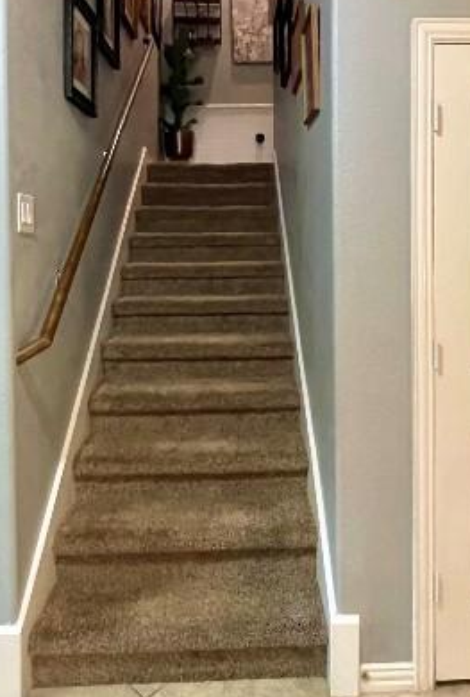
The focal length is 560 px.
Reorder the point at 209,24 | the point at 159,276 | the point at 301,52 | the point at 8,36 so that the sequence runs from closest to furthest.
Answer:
the point at 8,36 → the point at 301,52 → the point at 159,276 → the point at 209,24

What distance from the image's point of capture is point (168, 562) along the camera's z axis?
207 cm

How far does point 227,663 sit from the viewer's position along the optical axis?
6.03ft

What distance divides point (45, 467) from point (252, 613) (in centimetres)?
82

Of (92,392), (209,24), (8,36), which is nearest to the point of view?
(8,36)

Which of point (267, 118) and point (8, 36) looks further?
point (267, 118)

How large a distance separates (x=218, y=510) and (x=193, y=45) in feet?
14.1

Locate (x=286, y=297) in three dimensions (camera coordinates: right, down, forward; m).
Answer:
(0.27, -0.28, 2.92)

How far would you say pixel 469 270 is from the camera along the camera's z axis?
1626 mm

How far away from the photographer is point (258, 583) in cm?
200

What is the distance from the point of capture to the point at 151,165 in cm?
401

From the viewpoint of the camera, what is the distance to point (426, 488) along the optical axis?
1726 millimetres

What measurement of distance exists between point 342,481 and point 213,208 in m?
2.31

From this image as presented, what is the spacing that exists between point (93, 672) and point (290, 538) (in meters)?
0.71

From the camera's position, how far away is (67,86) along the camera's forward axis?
2059 millimetres

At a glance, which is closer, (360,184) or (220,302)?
(360,184)

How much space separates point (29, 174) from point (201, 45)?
151 inches

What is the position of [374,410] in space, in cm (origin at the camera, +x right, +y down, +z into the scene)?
(41, 17, 170)

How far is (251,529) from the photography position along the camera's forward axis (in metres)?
2.08

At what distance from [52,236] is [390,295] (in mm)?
1209

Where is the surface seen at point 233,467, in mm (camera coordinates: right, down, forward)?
(-4, 431, 2255)

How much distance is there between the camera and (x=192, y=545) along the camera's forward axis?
6.70ft

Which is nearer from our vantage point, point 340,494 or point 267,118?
point 340,494
